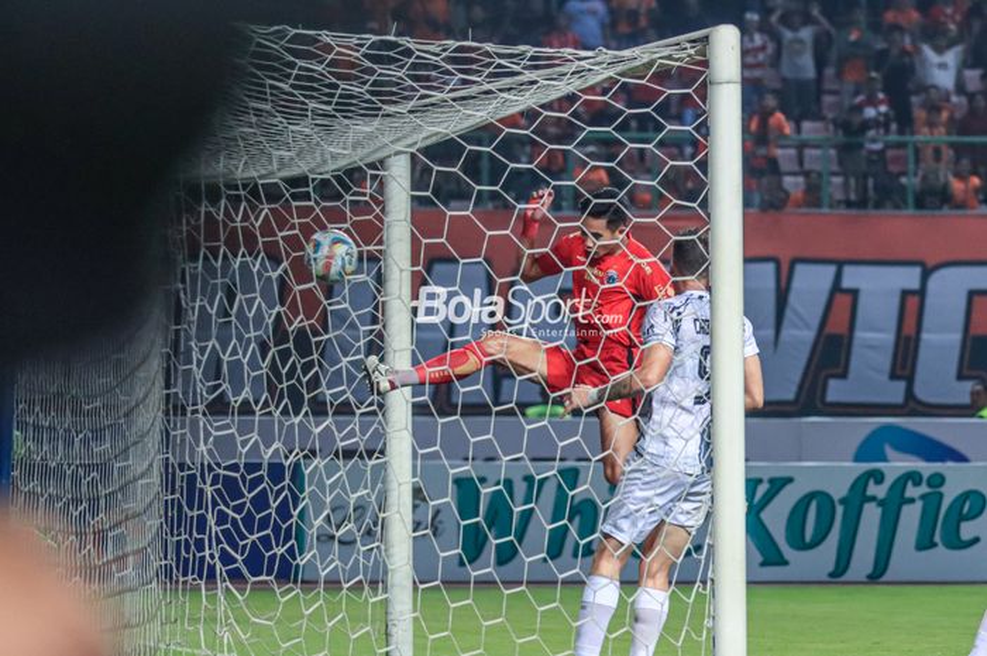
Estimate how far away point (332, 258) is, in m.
12.383
